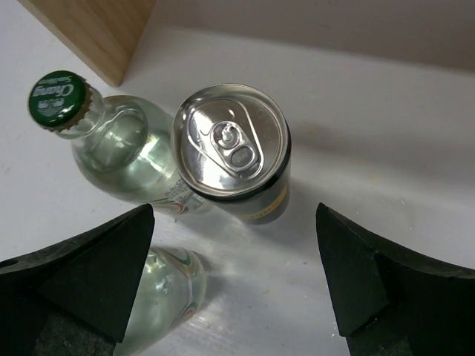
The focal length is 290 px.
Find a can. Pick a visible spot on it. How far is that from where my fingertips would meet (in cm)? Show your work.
Where the fingertips would meet: at (233, 212), depth ≈ 14.9 cm
Can: at (231, 142), depth ≈ 12.3 cm
Ahead = object depth - fingertip depth = 12.3 - 14.9 = -2.6 cm
Right of the fingertips ≈ 0.0 cm
Down from the fingertips ≈ -3.3 cm
Distance = √(ahead² + right² + down²) = √((-2.6)² + 0.0² + (-3.3)²) = 4.2 cm
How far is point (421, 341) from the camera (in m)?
0.064
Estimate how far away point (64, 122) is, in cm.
11.5
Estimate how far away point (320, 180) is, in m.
0.260
